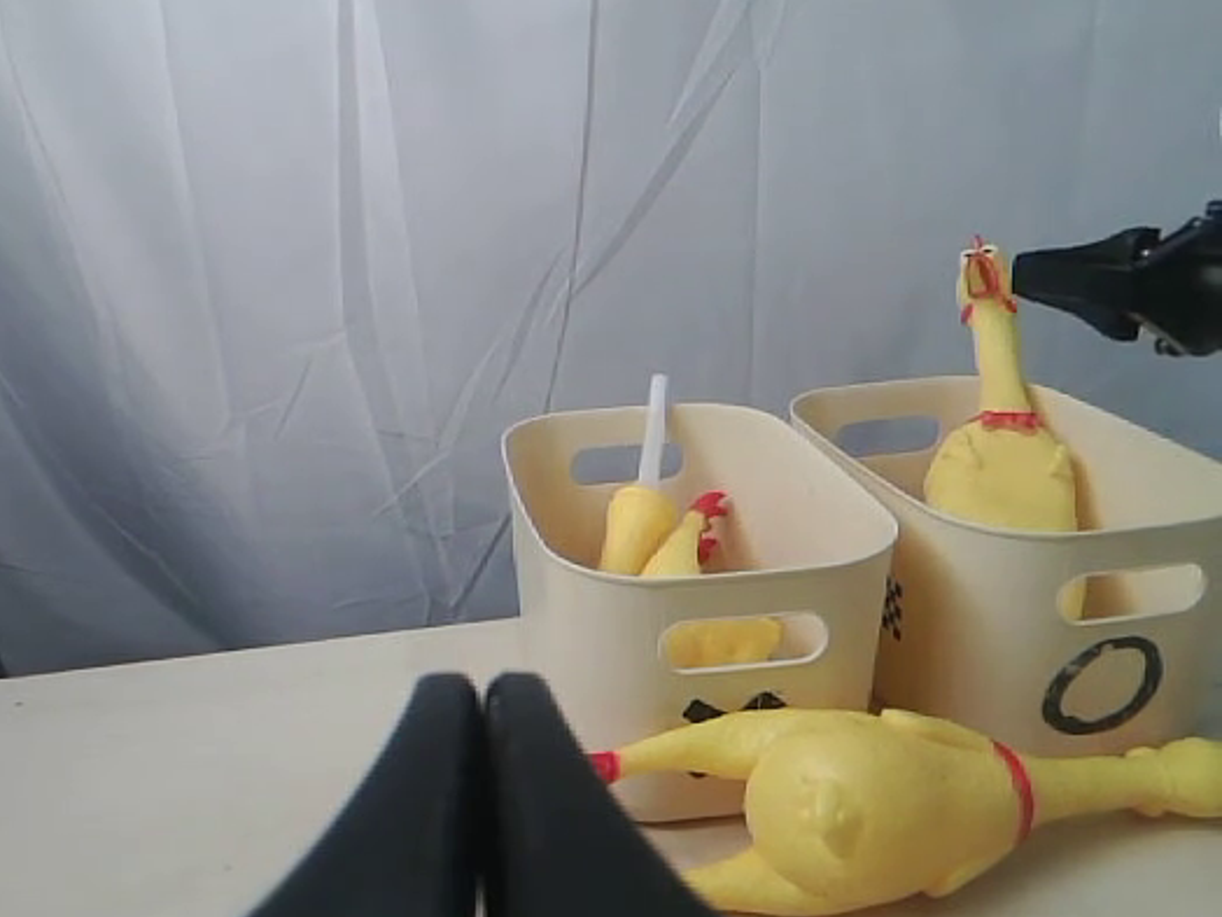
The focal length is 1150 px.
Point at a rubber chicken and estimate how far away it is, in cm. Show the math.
Pixel: (873, 813)
Opposite edges: (906, 712), (906, 897)
Apparent size = 897 - 712 = 185 px
Actual size ≈ 7.8 cm
Distance = focal length × actual size / apparent size = 1150 × 7.8 / 185 = 48.5 cm
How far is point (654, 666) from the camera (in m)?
0.534
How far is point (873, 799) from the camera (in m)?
0.481
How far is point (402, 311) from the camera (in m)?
0.849
